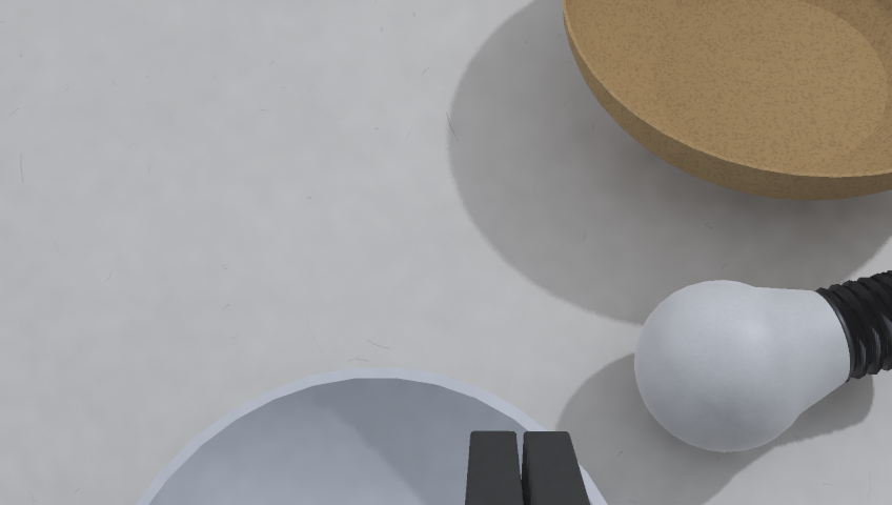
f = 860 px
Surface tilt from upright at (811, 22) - 90 degrees
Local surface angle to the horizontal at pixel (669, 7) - 35 degrees
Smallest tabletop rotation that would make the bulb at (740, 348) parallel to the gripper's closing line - 14 degrees
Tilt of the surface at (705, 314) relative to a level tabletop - 22 degrees
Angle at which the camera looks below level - 60 degrees
